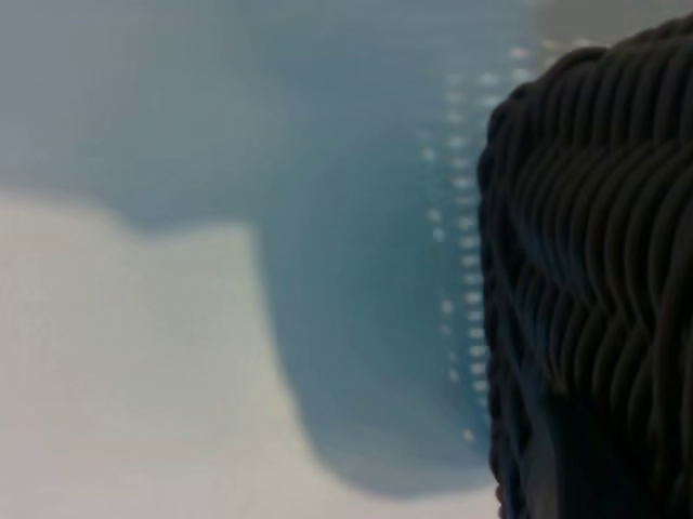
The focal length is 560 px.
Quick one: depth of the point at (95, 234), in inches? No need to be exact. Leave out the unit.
6
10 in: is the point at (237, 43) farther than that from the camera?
no
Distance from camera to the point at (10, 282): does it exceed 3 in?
yes
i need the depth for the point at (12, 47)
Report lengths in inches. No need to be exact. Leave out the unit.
6
